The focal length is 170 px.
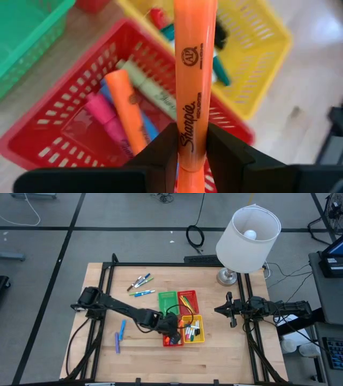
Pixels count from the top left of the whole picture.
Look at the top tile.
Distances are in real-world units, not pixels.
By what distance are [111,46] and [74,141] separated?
90 millimetres

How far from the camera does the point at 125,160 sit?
16.7 centimetres

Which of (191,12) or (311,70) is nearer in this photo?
(191,12)

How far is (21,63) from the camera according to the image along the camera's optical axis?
117mm

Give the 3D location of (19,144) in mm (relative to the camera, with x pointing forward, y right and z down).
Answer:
(97, -87, 26)

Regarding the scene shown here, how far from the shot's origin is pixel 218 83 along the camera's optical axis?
201 millimetres

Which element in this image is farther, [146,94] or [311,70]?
[311,70]

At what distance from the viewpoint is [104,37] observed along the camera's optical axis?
11.3 cm

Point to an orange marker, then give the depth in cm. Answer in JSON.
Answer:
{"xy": [194, 64], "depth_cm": 6.3}

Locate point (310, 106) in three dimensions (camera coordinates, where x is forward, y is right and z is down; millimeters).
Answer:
(284, 228, 14)

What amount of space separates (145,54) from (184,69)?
0.08 metres

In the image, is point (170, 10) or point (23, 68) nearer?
point (23, 68)

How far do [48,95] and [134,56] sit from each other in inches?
2.86

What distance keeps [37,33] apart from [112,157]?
0.379 ft

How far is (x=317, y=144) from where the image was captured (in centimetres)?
27.7

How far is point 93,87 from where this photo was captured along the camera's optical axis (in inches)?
5.93

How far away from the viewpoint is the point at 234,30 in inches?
8.25

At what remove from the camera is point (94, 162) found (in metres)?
0.15
